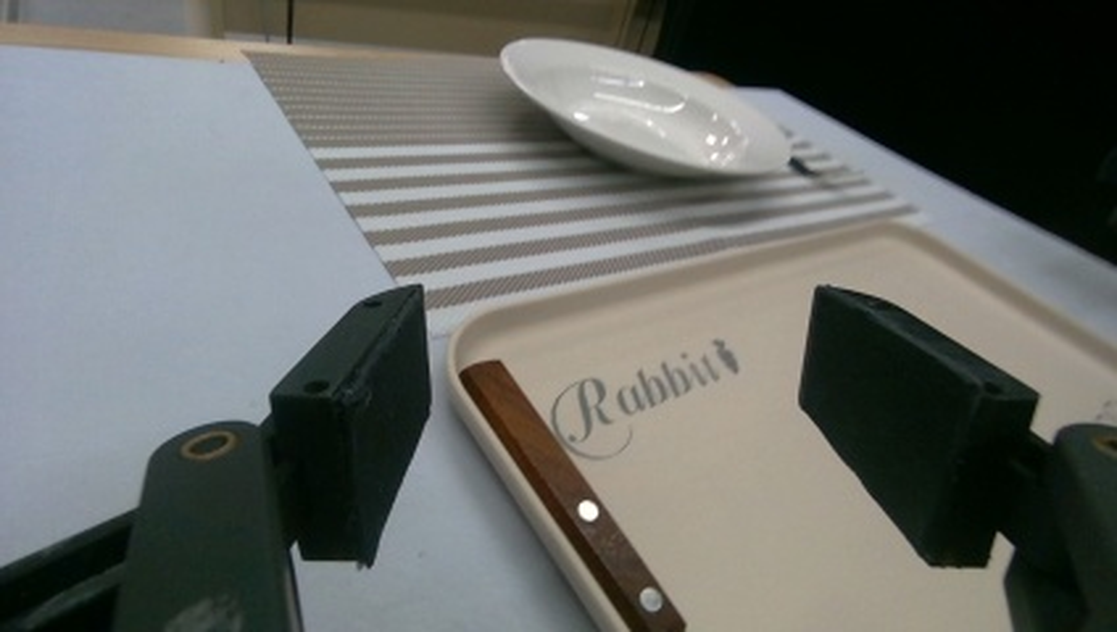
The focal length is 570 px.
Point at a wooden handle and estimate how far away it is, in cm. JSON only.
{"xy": [594, 525], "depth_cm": 15.5}
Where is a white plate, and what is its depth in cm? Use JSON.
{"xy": [649, 114], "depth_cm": 46.1}
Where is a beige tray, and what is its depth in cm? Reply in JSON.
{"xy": [773, 549], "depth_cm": 18.0}
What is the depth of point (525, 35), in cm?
180.4
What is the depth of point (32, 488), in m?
0.140
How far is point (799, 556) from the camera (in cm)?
18.1
